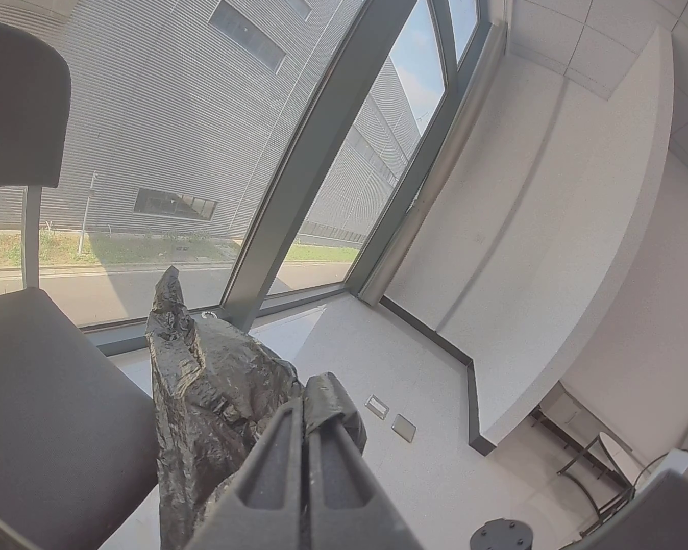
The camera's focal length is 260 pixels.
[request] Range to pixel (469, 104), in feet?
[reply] 6.2 feet
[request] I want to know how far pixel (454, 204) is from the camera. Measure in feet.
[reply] 7.7 feet
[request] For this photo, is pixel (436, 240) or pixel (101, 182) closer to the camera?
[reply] Pixel (101, 182)
